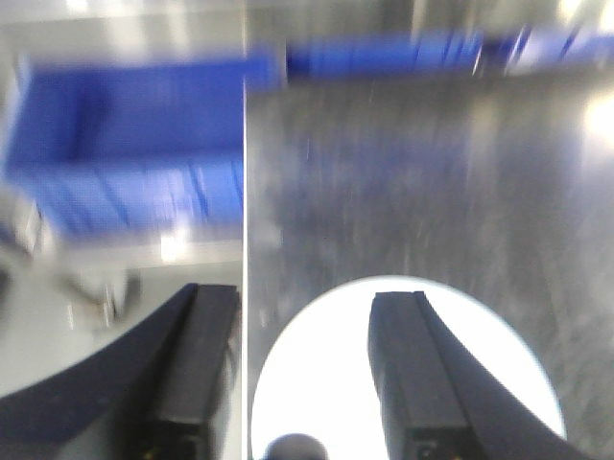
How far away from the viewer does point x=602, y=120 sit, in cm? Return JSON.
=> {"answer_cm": 41.0}
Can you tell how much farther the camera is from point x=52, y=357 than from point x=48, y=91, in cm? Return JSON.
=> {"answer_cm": 26.1}
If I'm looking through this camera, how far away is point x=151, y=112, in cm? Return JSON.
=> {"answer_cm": 96.7}
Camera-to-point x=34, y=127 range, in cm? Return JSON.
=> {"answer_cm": 79.4}
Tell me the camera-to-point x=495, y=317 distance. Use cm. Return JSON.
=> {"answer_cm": 32.7}
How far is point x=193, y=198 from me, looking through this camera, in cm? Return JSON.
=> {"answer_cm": 77.8}
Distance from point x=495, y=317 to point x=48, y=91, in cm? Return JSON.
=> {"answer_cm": 82.3}
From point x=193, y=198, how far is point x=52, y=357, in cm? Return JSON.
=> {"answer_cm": 62.7}
